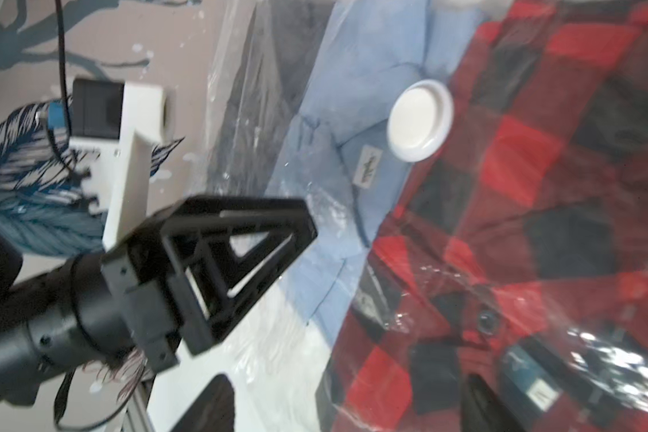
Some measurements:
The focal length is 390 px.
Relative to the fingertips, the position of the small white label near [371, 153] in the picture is higher.
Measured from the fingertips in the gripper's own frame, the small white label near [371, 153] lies 2.5 cm right, 4.1 cm down and 23.0 cm forward.
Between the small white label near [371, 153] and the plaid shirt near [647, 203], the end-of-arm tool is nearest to the plaid shirt.
